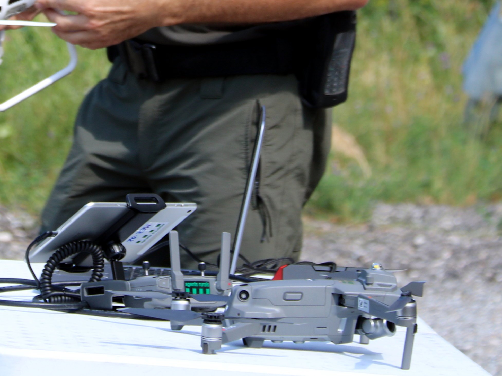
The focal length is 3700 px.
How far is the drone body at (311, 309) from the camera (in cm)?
413.9
